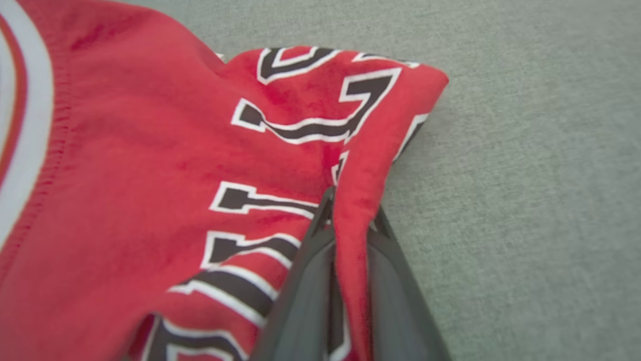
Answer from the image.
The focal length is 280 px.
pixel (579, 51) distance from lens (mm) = 125
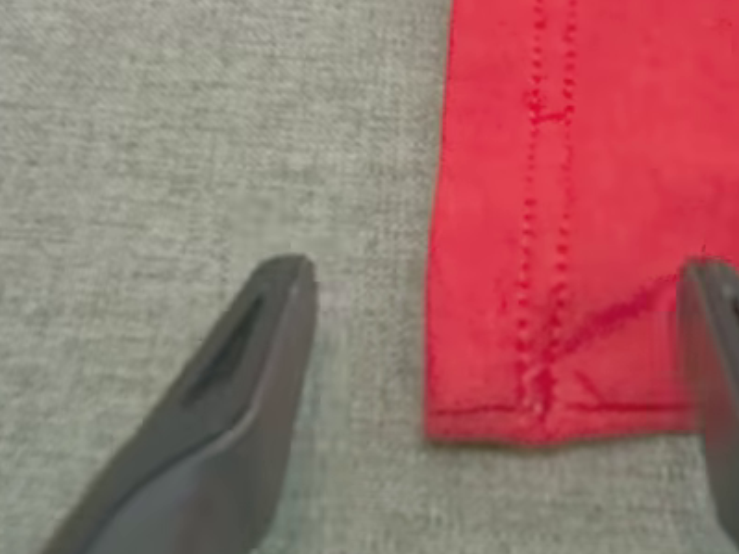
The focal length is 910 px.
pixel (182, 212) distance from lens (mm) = 121
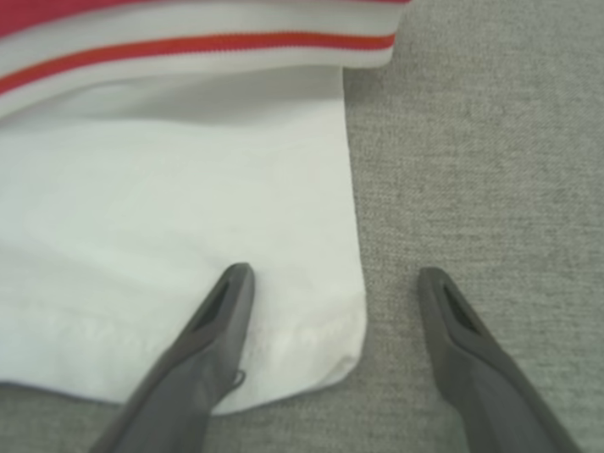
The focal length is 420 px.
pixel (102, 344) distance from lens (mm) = 91
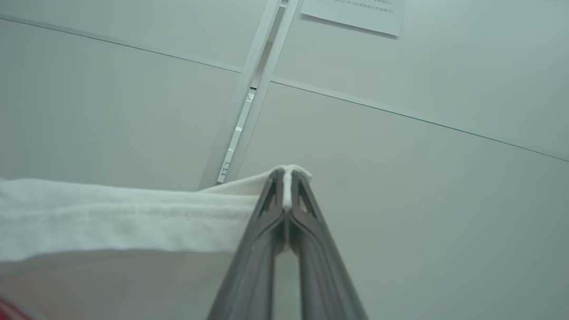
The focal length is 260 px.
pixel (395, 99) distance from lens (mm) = 631
